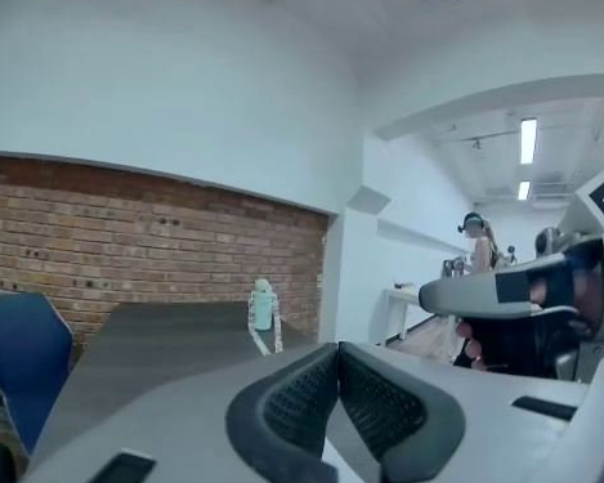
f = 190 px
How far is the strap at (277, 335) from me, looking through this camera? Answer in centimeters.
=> 84.0 centimeters
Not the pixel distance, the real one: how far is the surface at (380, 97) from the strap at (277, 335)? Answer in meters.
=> 2.050 meters
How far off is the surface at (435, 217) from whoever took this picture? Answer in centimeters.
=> 287.5 centimeters
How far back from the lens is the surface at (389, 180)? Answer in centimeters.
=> 166.7 centimeters
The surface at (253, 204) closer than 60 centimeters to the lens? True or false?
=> false
